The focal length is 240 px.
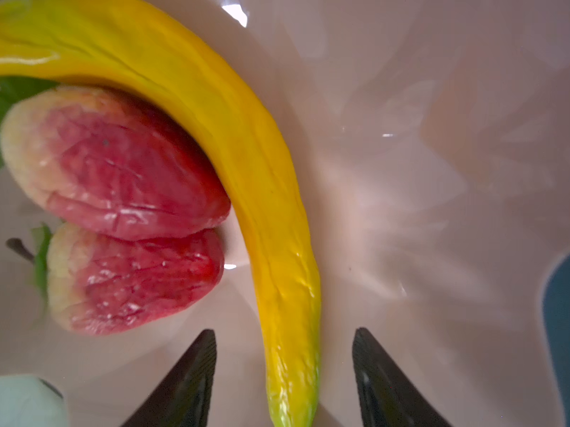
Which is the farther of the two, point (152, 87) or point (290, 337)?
point (290, 337)

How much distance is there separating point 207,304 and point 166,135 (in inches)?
3.80

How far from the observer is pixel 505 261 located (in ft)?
0.283

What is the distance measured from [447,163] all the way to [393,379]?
0.067 m

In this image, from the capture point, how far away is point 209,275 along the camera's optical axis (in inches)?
4.61

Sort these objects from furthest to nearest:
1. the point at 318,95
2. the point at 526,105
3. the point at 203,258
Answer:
the point at 203,258 > the point at 318,95 > the point at 526,105

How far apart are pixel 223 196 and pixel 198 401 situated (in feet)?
0.217

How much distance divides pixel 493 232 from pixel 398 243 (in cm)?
3.1

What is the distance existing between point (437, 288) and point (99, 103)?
0.133 m

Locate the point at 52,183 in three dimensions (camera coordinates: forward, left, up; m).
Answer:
(0.070, 0.069, 0.008)

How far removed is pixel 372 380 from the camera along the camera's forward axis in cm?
7.7

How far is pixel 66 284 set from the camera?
0.089m

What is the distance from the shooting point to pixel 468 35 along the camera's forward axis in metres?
0.067

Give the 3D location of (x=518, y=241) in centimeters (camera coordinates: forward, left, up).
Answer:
(8.2, -7.8, -0.9)

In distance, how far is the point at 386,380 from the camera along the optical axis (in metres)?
0.068

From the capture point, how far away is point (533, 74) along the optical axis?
0.065 meters

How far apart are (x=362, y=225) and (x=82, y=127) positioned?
0.106 metres

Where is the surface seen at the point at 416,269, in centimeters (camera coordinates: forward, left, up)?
(10.0, -5.4, -2.1)

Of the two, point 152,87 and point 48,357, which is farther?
point 48,357

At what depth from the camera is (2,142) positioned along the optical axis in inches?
2.62

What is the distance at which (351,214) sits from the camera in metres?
0.109

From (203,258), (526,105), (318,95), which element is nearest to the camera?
(526,105)

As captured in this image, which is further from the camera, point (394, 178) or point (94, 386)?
point (94, 386)
